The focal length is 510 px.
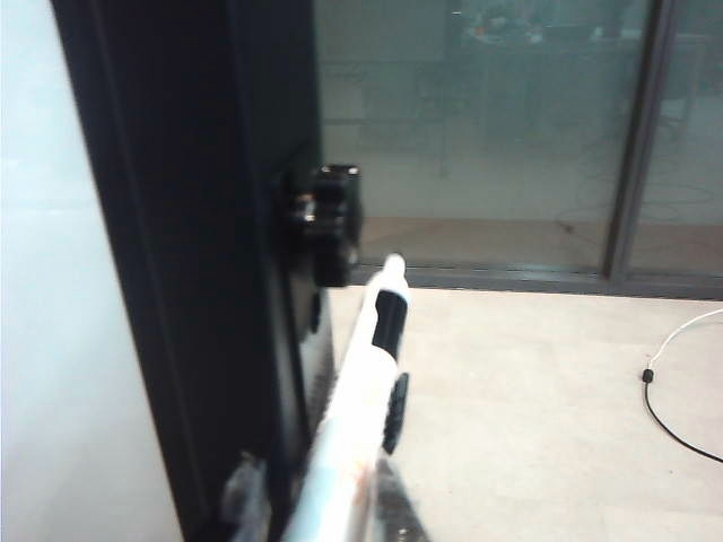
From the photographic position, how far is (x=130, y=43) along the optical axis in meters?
0.071

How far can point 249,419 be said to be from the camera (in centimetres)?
10.0

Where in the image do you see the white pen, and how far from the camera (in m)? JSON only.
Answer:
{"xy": [360, 419], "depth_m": 0.112}

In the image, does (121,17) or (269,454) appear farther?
(269,454)

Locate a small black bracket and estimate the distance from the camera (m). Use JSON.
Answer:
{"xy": [329, 220], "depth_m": 0.089}

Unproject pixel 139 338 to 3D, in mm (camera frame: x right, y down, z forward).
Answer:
(-45, 14, 102)

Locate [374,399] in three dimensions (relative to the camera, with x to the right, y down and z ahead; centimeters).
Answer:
(0.1, 3.0, 11.7)

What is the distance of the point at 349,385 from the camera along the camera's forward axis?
0.118m

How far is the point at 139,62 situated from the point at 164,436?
0.261ft

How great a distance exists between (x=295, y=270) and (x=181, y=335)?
2.4cm

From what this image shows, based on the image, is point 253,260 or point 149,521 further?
point 149,521

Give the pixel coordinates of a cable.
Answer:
[647,377]

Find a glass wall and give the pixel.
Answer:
(485, 125)

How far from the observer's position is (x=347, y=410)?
11.3 centimetres

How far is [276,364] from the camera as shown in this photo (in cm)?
9.4

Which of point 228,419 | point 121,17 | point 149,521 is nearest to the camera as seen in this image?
point 121,17

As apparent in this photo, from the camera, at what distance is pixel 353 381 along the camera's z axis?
0.120m

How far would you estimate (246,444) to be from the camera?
4.04 inches

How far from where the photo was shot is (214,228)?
0.268 feet

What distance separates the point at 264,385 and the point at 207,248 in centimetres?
2.9
